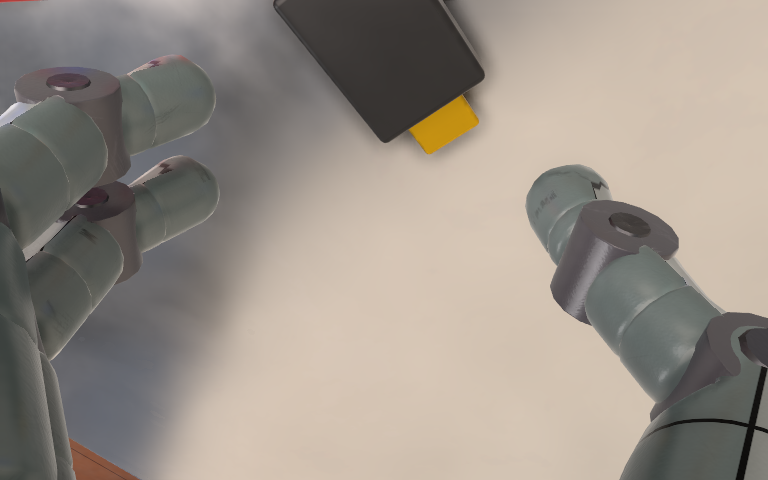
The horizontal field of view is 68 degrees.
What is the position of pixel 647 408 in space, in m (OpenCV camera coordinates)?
(0.166, 0.106, 0.357)

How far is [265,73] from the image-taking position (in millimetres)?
236

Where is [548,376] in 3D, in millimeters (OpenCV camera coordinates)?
(99, 82, 342)

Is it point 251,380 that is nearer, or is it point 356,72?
point 356,72

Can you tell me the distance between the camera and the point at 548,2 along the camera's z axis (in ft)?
0.709

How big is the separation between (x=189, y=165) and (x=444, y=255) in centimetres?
18.2

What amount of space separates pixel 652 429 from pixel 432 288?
0.752 ft

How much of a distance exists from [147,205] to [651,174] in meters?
0.224

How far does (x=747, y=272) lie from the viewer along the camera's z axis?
0.951 ft

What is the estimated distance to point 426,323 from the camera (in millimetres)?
319

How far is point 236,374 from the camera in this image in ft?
1.149

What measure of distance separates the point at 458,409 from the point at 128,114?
1.011 feet

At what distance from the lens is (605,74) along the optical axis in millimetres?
232

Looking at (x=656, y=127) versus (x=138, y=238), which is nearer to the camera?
(x=138, y=238)

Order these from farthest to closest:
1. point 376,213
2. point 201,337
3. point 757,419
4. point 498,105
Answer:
1. point 201,337
2. point 376,213
3. point 498,105
4. point 757,419

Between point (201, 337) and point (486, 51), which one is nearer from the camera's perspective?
point (486, 51)

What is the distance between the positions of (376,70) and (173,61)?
0.115 m

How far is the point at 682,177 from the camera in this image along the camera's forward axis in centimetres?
25.9

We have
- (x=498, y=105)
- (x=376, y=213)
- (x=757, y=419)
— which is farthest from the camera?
(x=376, y=213)

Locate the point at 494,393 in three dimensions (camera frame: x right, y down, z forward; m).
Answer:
(0.069, 0.096, 0.353)

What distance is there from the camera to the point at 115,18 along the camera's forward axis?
225mm

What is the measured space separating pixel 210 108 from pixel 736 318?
102 millimetres

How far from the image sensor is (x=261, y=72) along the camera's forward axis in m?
0.236
